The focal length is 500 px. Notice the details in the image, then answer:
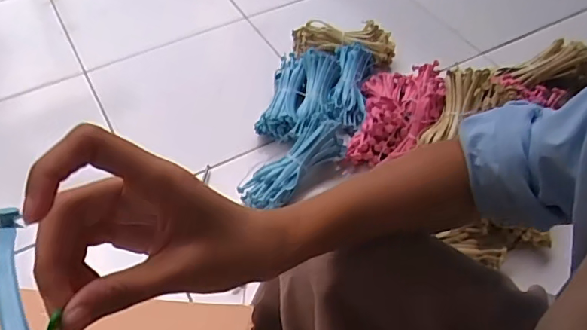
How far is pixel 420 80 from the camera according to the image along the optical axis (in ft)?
2.97

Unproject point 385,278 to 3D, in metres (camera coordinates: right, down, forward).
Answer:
(0.064, 0.079, 0.350)

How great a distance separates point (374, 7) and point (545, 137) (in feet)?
3.55

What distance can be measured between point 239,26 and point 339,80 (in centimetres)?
32.2

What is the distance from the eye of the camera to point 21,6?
1218mm

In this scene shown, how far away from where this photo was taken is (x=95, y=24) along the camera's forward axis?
1211mm

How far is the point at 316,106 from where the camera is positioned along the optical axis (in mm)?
916

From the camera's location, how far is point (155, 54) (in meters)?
1.15

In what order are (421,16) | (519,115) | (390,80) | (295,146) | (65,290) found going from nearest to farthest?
1. (65,290)
2. (519,115)
3. (295,146)
4. (390,80)
5. (421,16)

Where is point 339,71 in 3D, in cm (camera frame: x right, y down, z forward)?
(9.1, -18.7, 100.4)

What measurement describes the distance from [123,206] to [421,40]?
4.437ft

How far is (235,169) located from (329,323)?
58.3cm

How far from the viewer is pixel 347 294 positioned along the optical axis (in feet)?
1.14

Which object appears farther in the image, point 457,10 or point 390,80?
point 457,10

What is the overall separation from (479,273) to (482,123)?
0.11 metres

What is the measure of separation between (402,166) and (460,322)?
0.12m

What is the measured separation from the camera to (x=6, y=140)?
1086mm

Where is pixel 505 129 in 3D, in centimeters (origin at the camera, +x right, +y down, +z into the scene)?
(14.5, -2.4, 34.6)

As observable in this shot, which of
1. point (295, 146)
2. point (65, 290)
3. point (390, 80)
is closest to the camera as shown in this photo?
point (65, 290)

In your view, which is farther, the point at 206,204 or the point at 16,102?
the point at 16,102

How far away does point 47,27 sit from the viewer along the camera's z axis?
1.18 meters

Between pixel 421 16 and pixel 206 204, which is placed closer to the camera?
pixel 206 204

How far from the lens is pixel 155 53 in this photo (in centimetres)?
114.5
